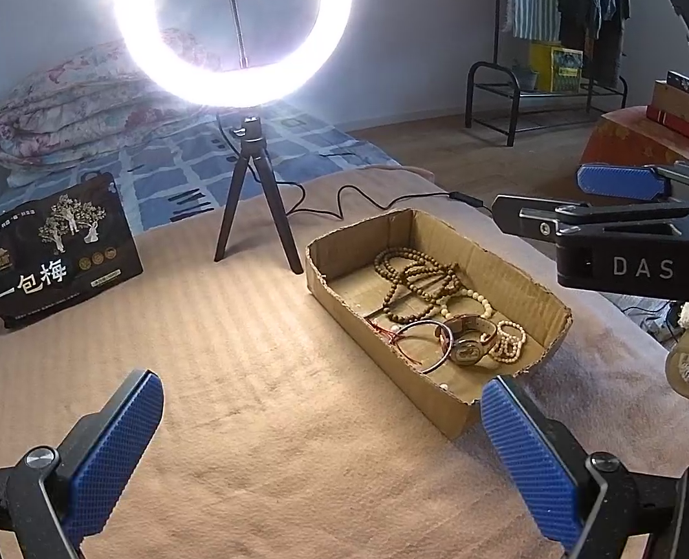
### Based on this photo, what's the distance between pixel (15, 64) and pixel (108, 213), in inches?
42.8

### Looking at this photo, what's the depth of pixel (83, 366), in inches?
14.9

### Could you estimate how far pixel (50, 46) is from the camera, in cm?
91.3

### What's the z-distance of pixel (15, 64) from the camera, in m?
0.847

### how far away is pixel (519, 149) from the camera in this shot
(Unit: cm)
173.2

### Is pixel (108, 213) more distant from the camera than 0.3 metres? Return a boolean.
True

